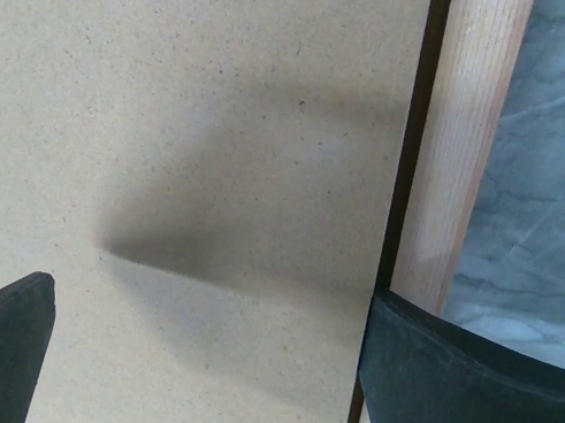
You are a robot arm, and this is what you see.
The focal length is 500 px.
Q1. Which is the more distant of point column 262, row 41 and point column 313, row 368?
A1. It's point column 313, row 368.

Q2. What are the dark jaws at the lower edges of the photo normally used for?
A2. They are normally used for gripping and picking up objects.

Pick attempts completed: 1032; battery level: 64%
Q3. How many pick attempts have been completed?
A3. 1032 pick attempts have been completed.

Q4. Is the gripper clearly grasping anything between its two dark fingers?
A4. No, the fingers are spread apart and nothing is clearly grasped between them.

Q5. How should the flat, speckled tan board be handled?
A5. Hold it by the edges and keep it dry.

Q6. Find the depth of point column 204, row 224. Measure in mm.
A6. The depth is 148mm.

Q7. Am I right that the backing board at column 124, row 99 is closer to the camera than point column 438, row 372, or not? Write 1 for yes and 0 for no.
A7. 0

